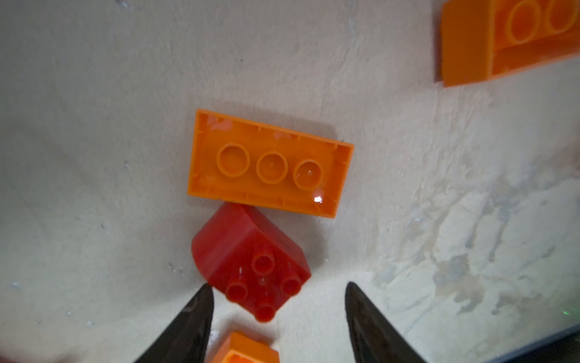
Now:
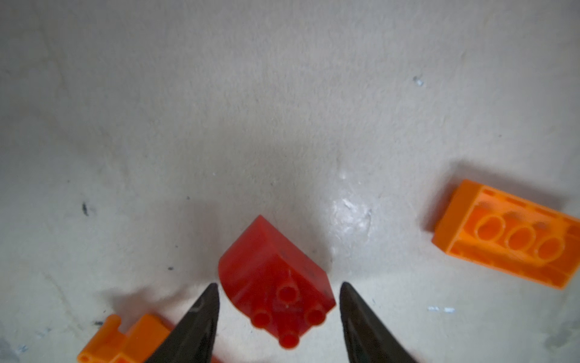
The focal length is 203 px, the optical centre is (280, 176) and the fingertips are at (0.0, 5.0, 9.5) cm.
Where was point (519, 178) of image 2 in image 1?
[280, 107]
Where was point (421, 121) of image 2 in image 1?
[144, 50]
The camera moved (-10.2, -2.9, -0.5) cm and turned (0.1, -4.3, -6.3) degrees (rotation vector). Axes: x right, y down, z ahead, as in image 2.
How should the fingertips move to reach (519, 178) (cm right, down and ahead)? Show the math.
In image 1: (280, 107)
Lens distortion: small
With the camera's turn undone = (280, 107) rotated by (-0.1, 4.3, 6.3) degrees = (303, 108)
Parallax in x = 303 − 519 = -216 px
Pixels from centre = 303 − 280 = 23 px
Depth = (focal length × move right − pixels from centre × move ahead) ÷ parallax = (203 × (-10.2) − 23 × (-0.5)) ÷ (-216) = (-2070.6 − (-11.5)) ÷ (-216) = -2059.1 ÷ (-216) = 9.5 cm
Right of the camera = (x − centre x) × depth ÷ focal length = (519 − 280) × 9.5 ÷ 203 = 11.2 cm
Down from the camera = (y − centre y) × depth ÷ focal length = (178 − 176) × 9.5 ÷ 203 = 0.1 cm
Offset = (right, down, depth) − fingertips = (11.2, 0.1, 9.5) − (0.0, 5.0, 9.5) = (11.2, -4.9, 0.0) cm
If I closed now, would that point be between the fingertips? no
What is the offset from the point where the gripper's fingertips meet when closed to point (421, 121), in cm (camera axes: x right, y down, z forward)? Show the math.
In image 1: (144, 50)
Lens distortion: small
With the camera's turn undone = (144, 50) rotated by (-0.1, 4.3, 6.3) degrees = (179, 43)
Parallax in x = 179 − 421 = -242 px
Pixels from centre = 179 − 280 = -101 px
Depth = (focal length × move right − pixels from centre × move ahead) ÷ parallax = (203 × (-10.2) − (-101) × (-0.5)) ÷ (-242) = (-2070.6 − 50.5) ÷ (-242) = -2121.1 ÷ (-242) = 8.8 cm
Right of the camera ≈ 6.1 cm
Down from the camera ≈ -2.2 cm
Offset = (right, down, depth) − fingertips = (6.1, -2.2, 8.8) − (0.0, 5.0, 9.5) = (6.1, -7.2, -0.7) cm
If I closed now, would that point be between the fingertips? no
